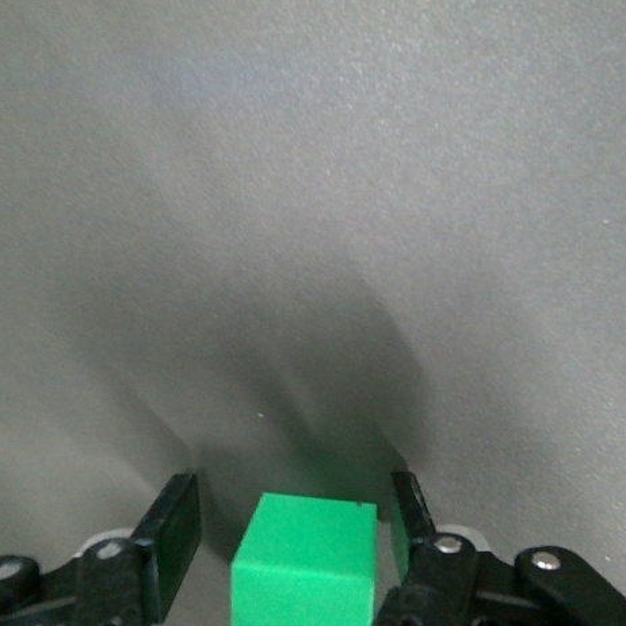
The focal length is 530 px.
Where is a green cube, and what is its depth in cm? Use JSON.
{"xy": [304, 561], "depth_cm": 12.2}
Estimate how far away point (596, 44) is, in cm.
11.9
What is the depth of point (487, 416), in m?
0.138
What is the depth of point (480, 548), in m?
0.134
